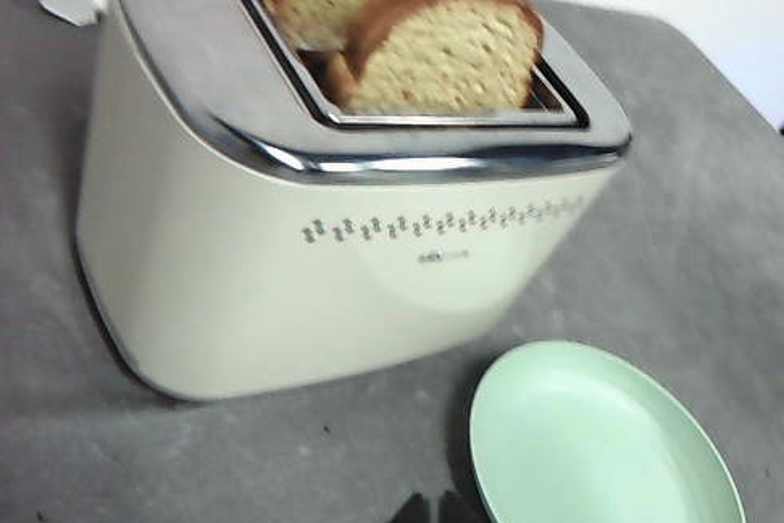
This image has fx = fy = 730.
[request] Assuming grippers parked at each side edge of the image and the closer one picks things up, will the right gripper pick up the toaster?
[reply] No.
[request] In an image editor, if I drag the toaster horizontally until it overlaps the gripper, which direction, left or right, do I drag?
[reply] Right.
